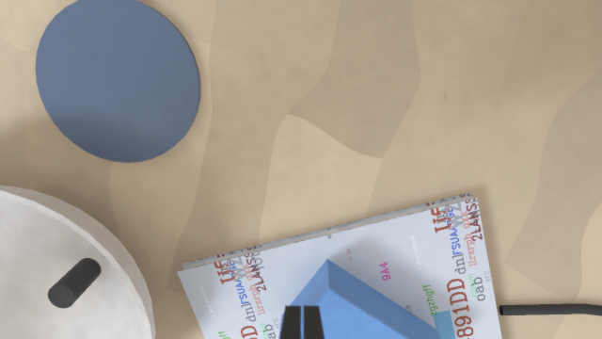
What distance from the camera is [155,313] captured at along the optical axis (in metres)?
0.27

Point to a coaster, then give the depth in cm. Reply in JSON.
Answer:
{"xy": [118, 79], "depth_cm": 22.2}

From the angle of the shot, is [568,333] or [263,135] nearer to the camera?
[263,135]

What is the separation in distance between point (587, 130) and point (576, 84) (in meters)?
0.03

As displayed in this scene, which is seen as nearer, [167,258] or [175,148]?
[175,148]

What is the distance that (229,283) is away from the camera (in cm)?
25.0

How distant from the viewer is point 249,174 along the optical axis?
0.24 m

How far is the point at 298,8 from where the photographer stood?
0.21m

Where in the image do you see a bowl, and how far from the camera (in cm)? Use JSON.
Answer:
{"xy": [49, 257], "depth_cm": 25.5}

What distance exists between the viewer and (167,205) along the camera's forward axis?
0.25 m

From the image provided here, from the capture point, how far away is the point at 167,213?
9.77 inches

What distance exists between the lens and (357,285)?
9.31 inches

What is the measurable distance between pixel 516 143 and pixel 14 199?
0.26 m

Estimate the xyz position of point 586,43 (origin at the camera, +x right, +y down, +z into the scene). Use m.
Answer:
(0.147, -0.065, 0.213)

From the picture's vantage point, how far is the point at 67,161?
24.0 centimetres

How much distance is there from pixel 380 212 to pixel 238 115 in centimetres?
10.0

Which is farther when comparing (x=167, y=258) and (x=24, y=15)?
(x=167, y=258)

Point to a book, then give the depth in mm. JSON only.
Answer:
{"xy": [374, 250], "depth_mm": 240}

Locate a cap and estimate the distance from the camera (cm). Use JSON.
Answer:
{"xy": [74, 283], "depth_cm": 23.1}

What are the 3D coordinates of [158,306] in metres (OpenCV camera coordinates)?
(-0.092, 0.089, 0.268)

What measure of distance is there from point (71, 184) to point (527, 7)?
0.27 metres
